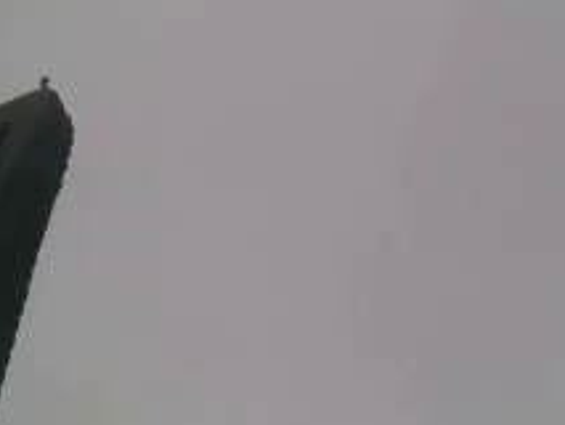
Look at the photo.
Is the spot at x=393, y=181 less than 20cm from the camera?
no
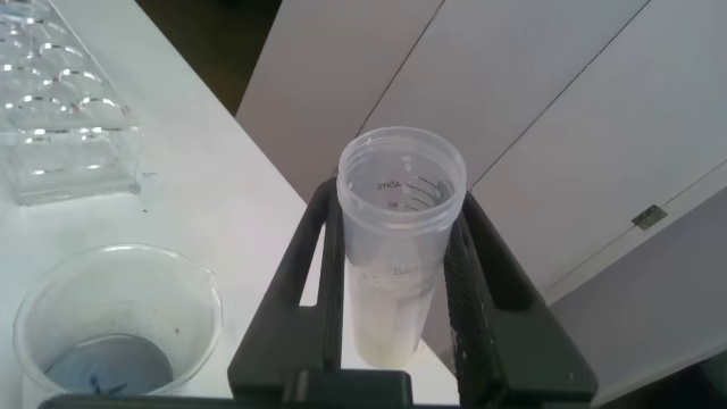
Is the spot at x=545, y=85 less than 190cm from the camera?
yes
